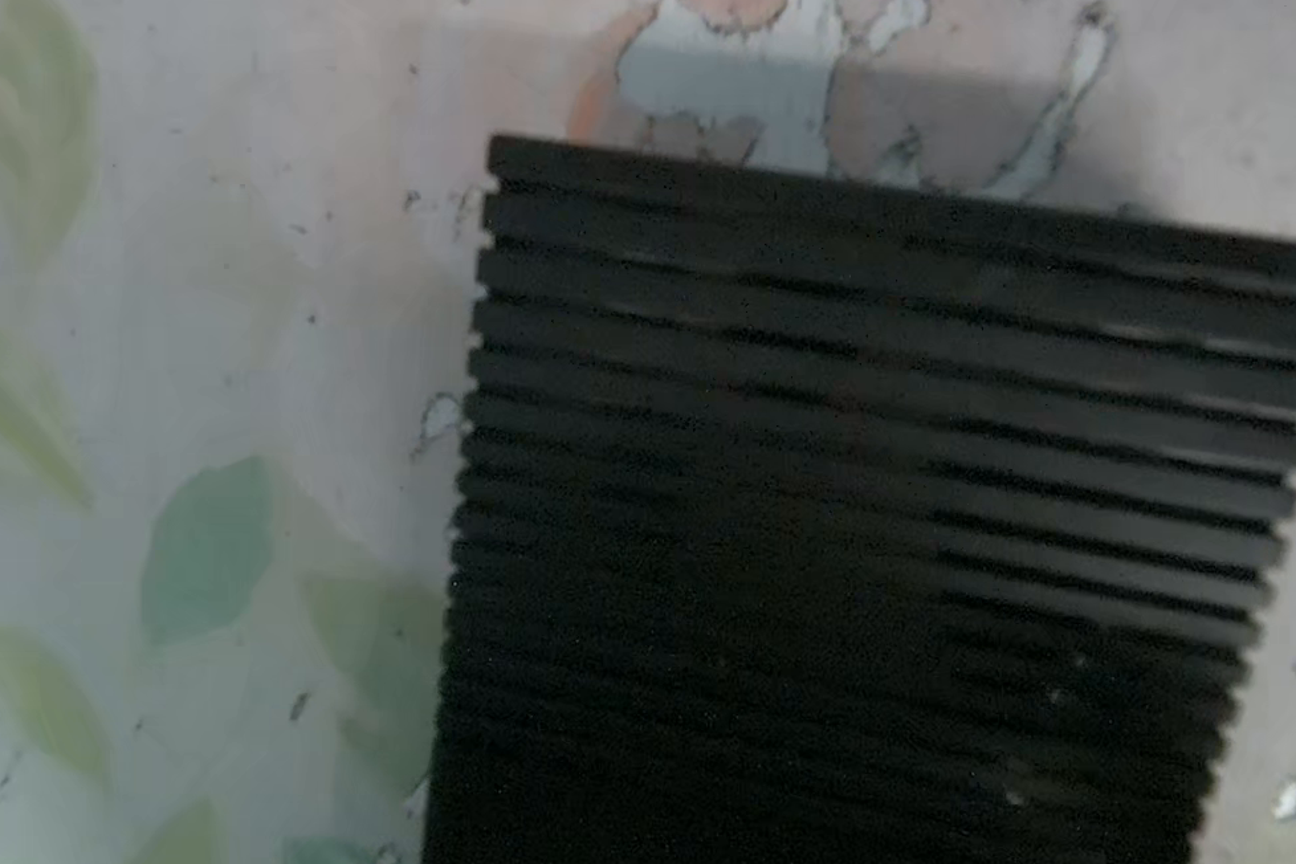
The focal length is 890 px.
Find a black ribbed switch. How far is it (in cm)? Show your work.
Location: (848, 571)
Edge pixels: (444, 665), (1223, 742)
Apparent span = √((1223 − 444)² + (742 − 665)²) = 783 px
True span ≈ 6.4 cm
Depth = focal length × true span ÷ apparent span = 890 × 6.4 ÷ 783 = 7.3 cm
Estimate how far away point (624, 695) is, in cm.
7.7
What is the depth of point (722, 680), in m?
0.075
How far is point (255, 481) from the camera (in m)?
0.111
